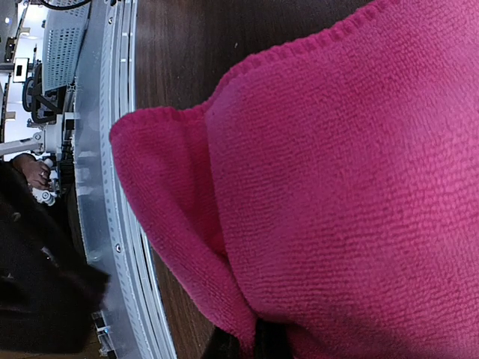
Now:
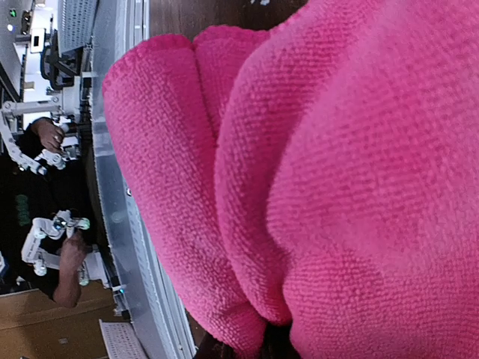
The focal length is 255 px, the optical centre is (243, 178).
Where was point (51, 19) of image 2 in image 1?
[34, 49]
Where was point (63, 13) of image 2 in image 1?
[47, 52]
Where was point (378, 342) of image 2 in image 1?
out of view
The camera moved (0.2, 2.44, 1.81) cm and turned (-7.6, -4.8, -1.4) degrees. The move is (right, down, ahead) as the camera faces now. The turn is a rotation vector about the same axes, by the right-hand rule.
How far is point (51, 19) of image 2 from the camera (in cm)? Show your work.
Match in image 1: (34, 49)
Lens distortion: too large to triangulate
Depth ≈ 175.8 cm
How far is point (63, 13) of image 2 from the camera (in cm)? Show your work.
Match in image 1: (47, 52)
Lens distortion: too large to triangulate
Depth ≈ 44.1 cm
